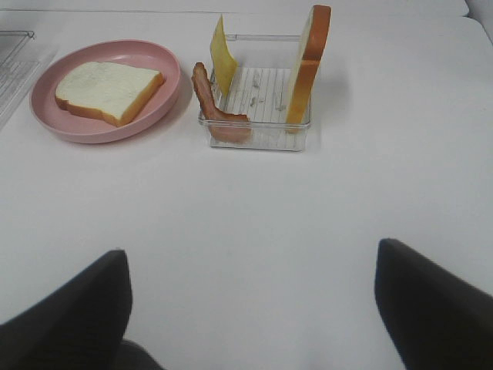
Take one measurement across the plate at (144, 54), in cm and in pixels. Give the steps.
Physical size ≈ 19.9 cm
Edge pixels: (31, 108), (180, 76)
Apparent size = sqrt((180 - 31)^2 + (108 - 76)^2) = 152 px
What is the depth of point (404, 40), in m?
0.62
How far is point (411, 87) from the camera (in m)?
0.55
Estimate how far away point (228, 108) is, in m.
0.54
